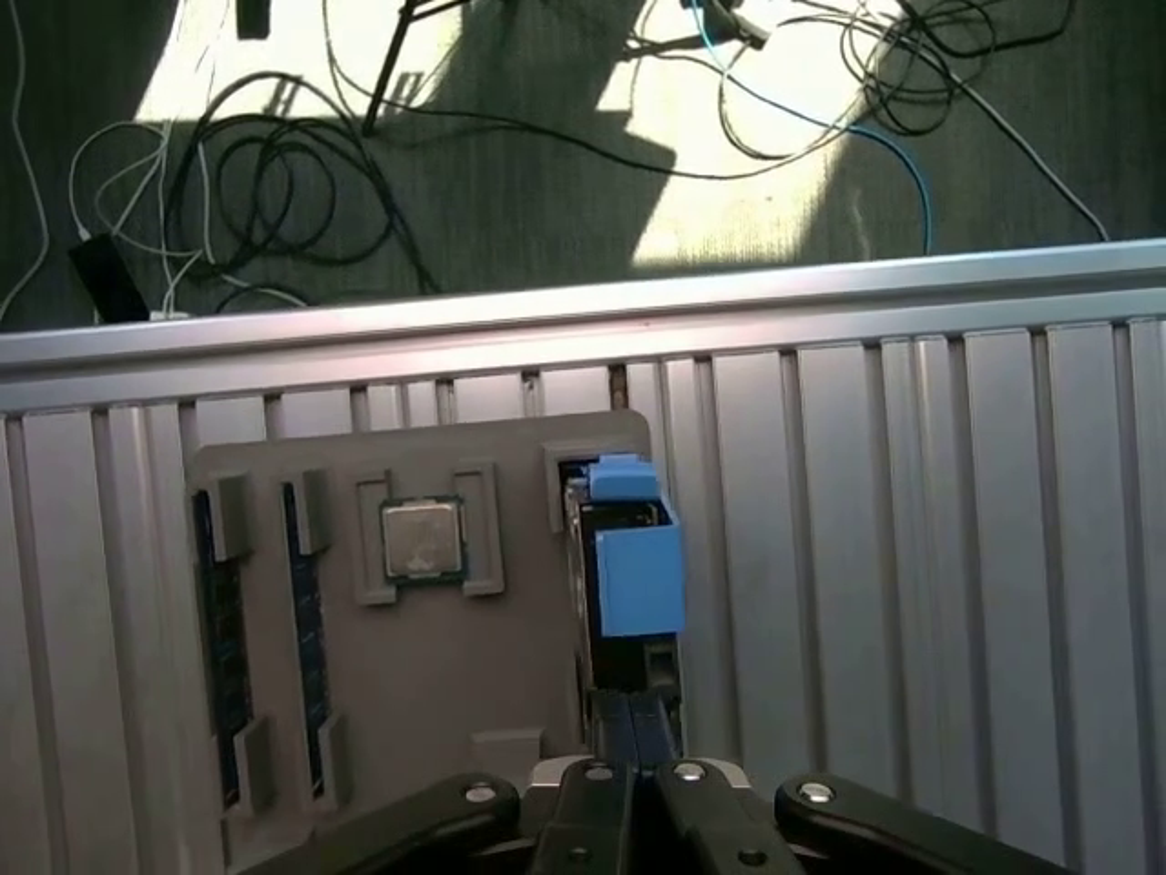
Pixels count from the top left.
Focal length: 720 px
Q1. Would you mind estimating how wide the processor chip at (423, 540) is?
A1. Just about 3.4 cm.

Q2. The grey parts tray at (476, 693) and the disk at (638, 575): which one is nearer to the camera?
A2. The disk is closer.

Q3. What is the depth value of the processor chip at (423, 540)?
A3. 31.2 cm.

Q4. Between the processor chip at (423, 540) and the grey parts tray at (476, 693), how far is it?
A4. It's about 7.6 cm.

